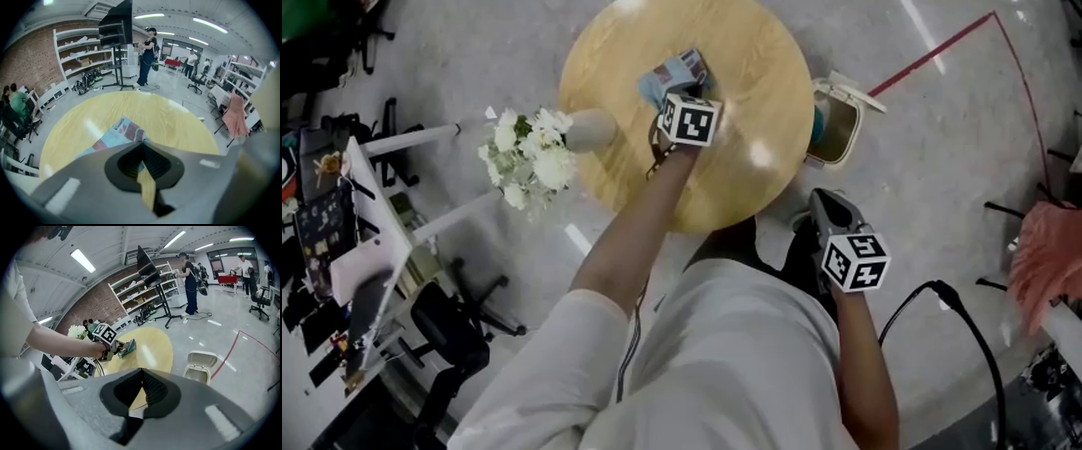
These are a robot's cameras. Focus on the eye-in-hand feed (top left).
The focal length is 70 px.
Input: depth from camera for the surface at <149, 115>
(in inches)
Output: Seen from the camera, the surface at <149, 115> lies at a depth of 8.2 inches.
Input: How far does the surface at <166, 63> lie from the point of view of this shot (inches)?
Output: Measured from the camera, the surface at <166, 63> is 125.6 inches away.
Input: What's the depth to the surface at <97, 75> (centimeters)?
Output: Seen from the camera, the surface at <97, 75> lies at a depth of 189.3 centimeters.
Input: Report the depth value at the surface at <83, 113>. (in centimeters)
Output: The camera sees the surface at <83, 113> at a depth of 18.9 centimeters.
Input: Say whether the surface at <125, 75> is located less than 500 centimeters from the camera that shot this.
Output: Yes.
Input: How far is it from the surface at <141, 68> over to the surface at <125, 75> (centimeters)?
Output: The distance separating the surface at <141, 68> and the surface at <125, 75> is roughly 93.1 centimeters.
